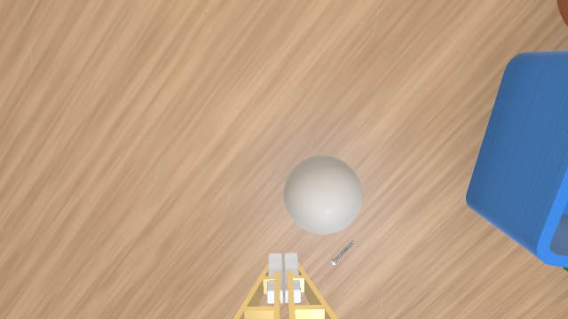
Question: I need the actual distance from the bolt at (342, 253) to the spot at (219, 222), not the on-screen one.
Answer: 10.8 centimeters

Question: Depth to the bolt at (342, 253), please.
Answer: 27.7 centimeters

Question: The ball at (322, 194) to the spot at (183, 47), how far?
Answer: 14.3 centimeters

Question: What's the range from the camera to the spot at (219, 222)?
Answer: 27.0 centimeters

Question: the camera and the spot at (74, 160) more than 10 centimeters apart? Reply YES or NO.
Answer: YES

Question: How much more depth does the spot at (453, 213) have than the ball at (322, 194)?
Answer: 6.7 centimeters

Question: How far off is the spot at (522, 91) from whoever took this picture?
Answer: 22.1 centimeters

